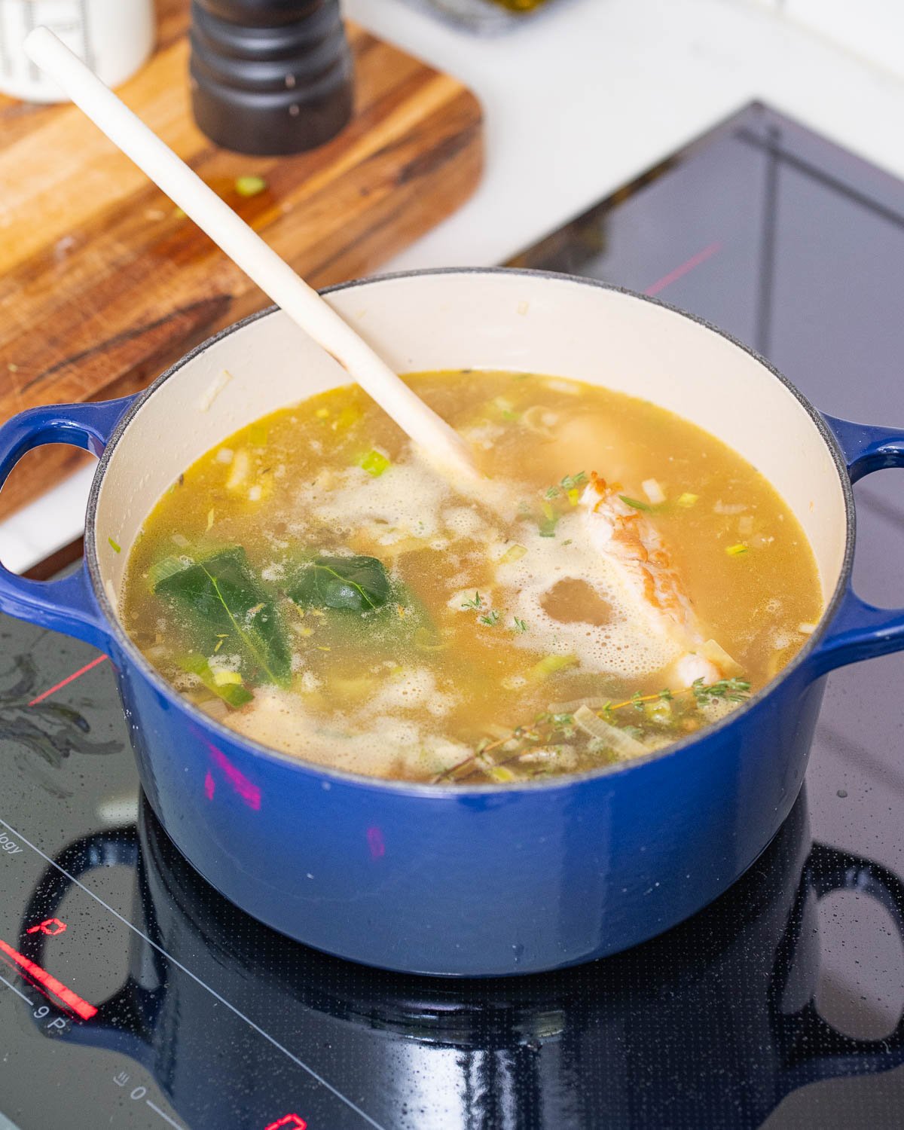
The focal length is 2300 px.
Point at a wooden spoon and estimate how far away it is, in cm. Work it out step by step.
Location: (251, 255)
Opposite edges: (31, 34), (474, 478)
Size in the image = sqrt((474 - 31)**2 + (478 - 34)**2) = 627 px
Real size ~ 21.9 cm
Distance = focal length * real size / size in the image = 2300 * 21.9 / 627 = 80.3 cm
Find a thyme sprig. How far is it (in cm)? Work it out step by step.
Location: (603, 712)
Opposite edges: (434, 777), (746, 680)
Size in the image = sqrt((746 - 434)**2 + (777 - 680)**2) = 327 px
Real size ~ 10.6 cm
Distance = focal length * real size / size in the image = 2300 * 10.6 / 327 = 74.6 cm
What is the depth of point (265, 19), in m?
0.953
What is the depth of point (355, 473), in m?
0.851
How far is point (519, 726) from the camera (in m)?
0.748
